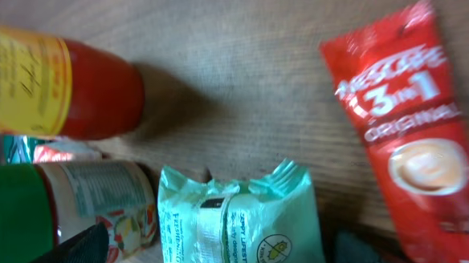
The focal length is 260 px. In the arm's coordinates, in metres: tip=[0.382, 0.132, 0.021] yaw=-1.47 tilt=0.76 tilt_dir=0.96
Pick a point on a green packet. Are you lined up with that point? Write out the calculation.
Green packet: at (241, 234)
Going straight down, the gripper lands at: (219, 238)
Offset right in the picture ≈ 0.011 m
Offset up in the picture ≈ 0.004 m
Picture right, in the arm's axes = (cos(yaw), sin(yaw)) = (cos(-1.47), sin(-1.47)) = (0.101, -0.995)
Picture up, in the arm's axes = (-sin(yaw), cos(yaw)) = (0.995, 0.101)
Move = offset right × picture right + offset up × picture up = 0.011 × (0.101, -0.995) + 0.004 × (0.995, 0.101) = (0.005, -0.011) m
Goal = tip + move = (0.382, 0.132) + (0.005, -0.011) = (0.387, 0.121) m
Distance to move = √(0.005² + (-0.011)²) = 0.012 m
Lined up (within 0.02 m)? 0.012 < 0.02, so yes
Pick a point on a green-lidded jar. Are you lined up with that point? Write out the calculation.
Green-lidded jar: at (9, 219)
Going straight down, the gripper lands at: (219, 238)
Offset right in the picture ≈ -0.074 m
Offset up in the picture ≈ 0.003 m
Picture right, in the arm's axes = (cos(yaw), sin(yaw)) = (cos(-1.47), sin(-1.47)) = (0.101, -0.995)
Picture up, in the arm's axes = (-sin(yaw), cos(yaw)) = (0.995, 0.101)
Move = offset right × picture right + offset up × picture up = -0.074 × (0.101, -0.995) + 0.003 × (0.995, 0.101) = (-0.004, 0.074) m
Goal = tip + move = (0.382, 0.132) + (-0.004, 0.074) = (0.378, 0.206) m
Distance to move = √((-0.004)² + 0.074²) = 0.074 m
Lined up (within 0.02 m)? 0.074 ≥ 0.02, so no
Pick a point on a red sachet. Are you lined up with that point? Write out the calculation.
Red sachet: at (387, 62)
Going straight down, the gripper lands at: (219, 238)
Offset right in the picture ≈ 0.052 m
Offset up in the picture ≈ 0.060 m
Picture right, in the arm's axes = (cos(yaw), sin(yaw)) = (cos(-1.47), sin(-1.47)) = (0.101, -0.995)
Picture up, in the arm's axes = (-sin(yaw), cos(yaw)) = (0.995, 0.101)
Move = offset right × picture right + offset up × picture up = 0.052 × (0.101, -0.995) + 0.060 × (0.995, 0.101) = (0.065, -0.046) m
Goal = tip + move = (0.382, 0.132) + (0.065, -0.046) = (0.447, 0.086) m
Distance to move = √(0.065² + (-0.046)²) = 0.080 m
Lined up (within 0.02 m)? 0.080 ≥ 0.02, so no
